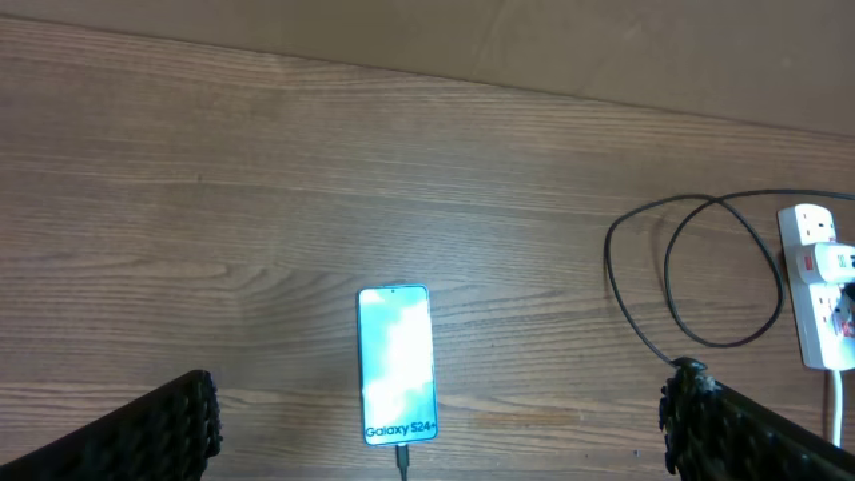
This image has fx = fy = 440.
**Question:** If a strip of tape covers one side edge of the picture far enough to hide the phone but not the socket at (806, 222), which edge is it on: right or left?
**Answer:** Left.

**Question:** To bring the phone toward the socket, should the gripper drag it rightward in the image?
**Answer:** Yes.

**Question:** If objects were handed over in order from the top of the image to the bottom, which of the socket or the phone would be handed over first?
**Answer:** The socket.

